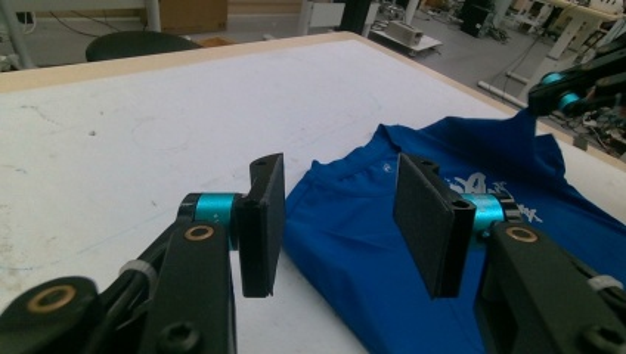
What is the distance between the camera and point (360, 106)? Answer: 42.0 cm
From the camera, how far is point (234, 230)? Answer: 8.3 cm
Point (120, 50) is how far from the camera? Answer: 89.7 cm
Point (98, 282) is how far from the camera? Answer: 18.2 cm
What distance separates point (211, 154) from the camera? Answer: 28.7 cm
Which one is less deep in the scene, point (263, 136) or point (182, 188)? Answer: point (182, 188)
